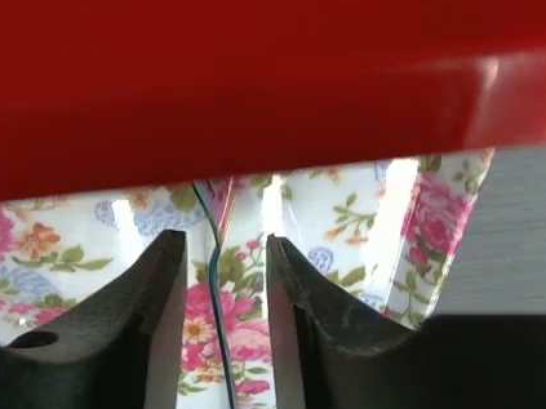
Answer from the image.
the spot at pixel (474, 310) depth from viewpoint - 22.3 centimeters
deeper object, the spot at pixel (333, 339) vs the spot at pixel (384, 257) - The spot at pixel (384, 257)
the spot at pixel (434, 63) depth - 4.7 centimeters
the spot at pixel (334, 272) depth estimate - 19.0 centimeters
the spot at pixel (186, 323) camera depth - 20.2 centimeters
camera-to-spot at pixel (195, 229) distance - 16.6 centimeters
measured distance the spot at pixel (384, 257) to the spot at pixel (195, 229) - 7.0 centimeters
